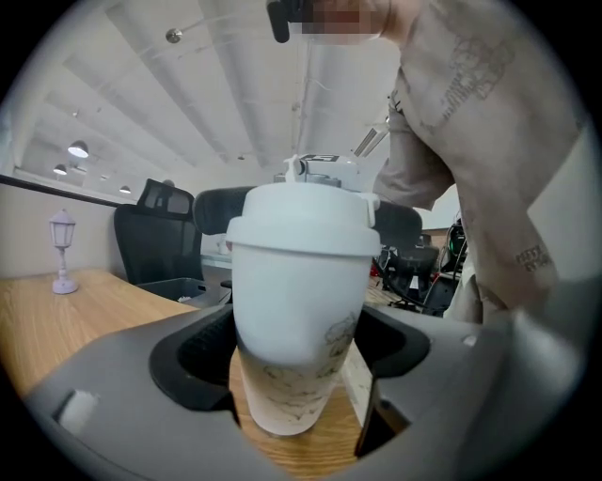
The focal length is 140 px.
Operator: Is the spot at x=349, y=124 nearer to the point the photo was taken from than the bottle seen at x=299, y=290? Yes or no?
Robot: No.
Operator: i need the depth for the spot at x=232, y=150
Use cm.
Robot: 426.6 cm.
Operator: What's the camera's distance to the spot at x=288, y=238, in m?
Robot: 0.066 m.
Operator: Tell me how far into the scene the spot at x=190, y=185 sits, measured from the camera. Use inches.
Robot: 188.7 in.
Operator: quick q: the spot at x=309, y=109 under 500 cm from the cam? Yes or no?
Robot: Yes.
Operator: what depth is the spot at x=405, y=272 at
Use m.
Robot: 1.593 m.
